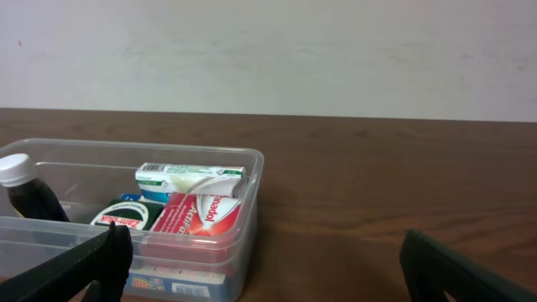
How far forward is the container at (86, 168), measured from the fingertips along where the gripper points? About 22.4 cm.
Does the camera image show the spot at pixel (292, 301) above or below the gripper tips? The spot at pixel (292, 301) appears below the gripper tips in the camera image.
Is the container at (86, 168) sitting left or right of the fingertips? Left, as far as I can tell.
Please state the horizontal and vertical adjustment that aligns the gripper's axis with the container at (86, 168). It's 22.6 cm left and 9.0 cm down.
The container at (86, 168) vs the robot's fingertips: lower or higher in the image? In the image, the container at (86, 168) appears higher than the robot's fingertips.
